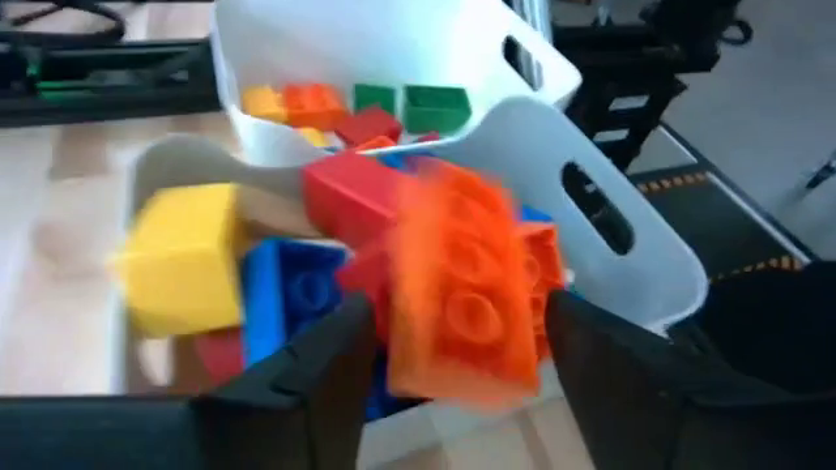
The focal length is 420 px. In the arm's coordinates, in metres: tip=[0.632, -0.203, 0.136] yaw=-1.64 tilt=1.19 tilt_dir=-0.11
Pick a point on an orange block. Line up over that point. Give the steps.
Orange block: pixel (465, 294)
Going straight down, the gripper lands at: (460, 312)
Error right in the image: about 0.001 m
Error up in the image: about 0.000 m
Image right, in the arm's axes = (cos(yaw), sin(yaw)) = (cos(-1.64), sin(-1.64)) = (-0.069, -0.998)
Image up, in the arm's axes = (-sin(yaw), cos(yaw)) = (0.998, -0.069)
Move = error right * image right + error up * image up = 0.001 * (-0.069, -0.998) + 0.000 * (0.998, -0.069) = (0.000, -0.001) m
Target = tip + move = (0.632, -0.203) + (0.000, -0.001) = (0.632, -0.204) m
Length of the move = sqrt(0.000^2 + (-0.001)^2) = 0.001 m
Lined up before moving (within 0.02 m)? 0.001 < 0.02, so yes
